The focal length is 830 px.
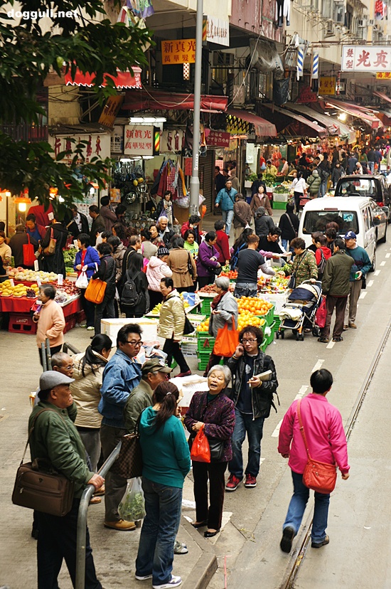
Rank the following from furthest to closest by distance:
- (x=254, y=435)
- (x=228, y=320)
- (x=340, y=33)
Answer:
(x=340, y=33), (x=228, y=320), (x=254, y=435)

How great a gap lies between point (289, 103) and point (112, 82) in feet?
107

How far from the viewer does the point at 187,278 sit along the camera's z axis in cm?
1484

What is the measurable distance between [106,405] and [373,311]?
11.1 m

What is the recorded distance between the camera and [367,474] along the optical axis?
9.01 meters

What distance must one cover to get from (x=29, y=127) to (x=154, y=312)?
6.26 meters

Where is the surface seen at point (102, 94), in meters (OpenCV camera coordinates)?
(-0.76, -1.65, 6.83)

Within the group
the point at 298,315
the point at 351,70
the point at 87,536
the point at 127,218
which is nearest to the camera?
the point at 87,536

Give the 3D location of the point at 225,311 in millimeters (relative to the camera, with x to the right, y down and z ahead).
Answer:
(404, 233, 11094)

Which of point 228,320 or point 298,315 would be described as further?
point 298,315

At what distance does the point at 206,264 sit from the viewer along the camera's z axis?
15945mm

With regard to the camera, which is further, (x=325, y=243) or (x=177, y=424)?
(x=325, y=243)

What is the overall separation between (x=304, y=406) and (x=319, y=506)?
90cm

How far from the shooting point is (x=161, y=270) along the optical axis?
1393 cm

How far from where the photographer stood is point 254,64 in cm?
2778

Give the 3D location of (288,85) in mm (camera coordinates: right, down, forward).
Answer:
(3832, -8648, 34250)

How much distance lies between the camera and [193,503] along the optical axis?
26.7 ft

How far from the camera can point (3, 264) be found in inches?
603

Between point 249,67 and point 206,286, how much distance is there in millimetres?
13203

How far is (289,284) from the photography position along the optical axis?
15445 mm

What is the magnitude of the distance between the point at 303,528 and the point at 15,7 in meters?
9.62

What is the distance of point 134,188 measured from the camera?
72.6ft

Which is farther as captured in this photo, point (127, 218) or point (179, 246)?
point (127, 218)
